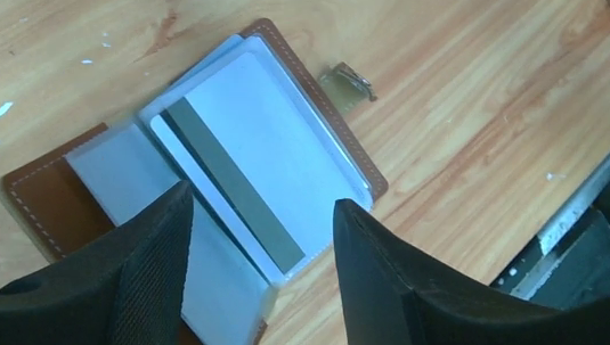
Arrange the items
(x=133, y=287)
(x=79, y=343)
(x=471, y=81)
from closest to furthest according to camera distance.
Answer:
(x=79, y=343) < (x=133, y=287) < (x=471, y=81)

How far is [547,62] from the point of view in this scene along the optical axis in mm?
305

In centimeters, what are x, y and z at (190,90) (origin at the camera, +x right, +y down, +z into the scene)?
(-4.8, -3.4, 20.0)

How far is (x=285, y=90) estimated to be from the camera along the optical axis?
217mm

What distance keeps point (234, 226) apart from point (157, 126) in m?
0.05

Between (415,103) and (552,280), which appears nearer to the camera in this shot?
(415,103)

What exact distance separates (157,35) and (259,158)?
0.07 m

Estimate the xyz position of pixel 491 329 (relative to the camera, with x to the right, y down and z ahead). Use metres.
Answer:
(0.018, 0.015, 0.051)

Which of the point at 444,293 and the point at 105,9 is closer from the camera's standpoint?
the point at 444,293

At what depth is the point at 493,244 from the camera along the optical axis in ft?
0.93

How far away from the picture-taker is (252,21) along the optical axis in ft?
0.75

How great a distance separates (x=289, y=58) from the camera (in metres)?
0.23

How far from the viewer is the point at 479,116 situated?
28.1 cm

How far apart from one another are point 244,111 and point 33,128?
86 mm

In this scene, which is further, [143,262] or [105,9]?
[105,9]

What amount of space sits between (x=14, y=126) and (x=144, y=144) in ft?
0.17

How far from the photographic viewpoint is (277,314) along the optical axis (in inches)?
9.03

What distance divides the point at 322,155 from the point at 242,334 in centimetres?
8.3

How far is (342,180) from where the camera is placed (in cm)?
22.4

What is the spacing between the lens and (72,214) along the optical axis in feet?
0.56

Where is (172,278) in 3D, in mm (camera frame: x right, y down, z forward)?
(-33, 27, 122)

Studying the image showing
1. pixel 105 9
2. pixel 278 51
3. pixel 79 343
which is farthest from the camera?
pixel 278 51

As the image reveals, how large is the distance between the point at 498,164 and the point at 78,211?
22.3 centimetres
